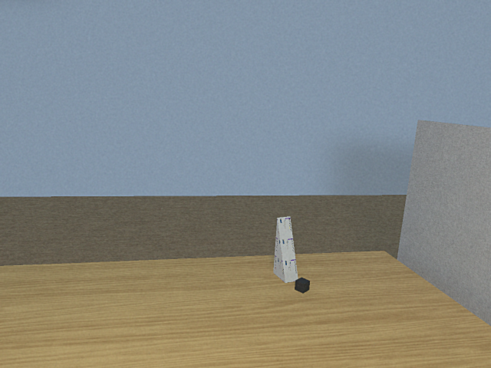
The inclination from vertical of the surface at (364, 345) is 90°.
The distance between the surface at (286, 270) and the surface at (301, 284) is 0.08 m.
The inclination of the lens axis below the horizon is 13°.
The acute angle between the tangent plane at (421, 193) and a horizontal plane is 90°.
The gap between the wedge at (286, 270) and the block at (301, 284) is 0.03 m.
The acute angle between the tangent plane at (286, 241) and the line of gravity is 22°.
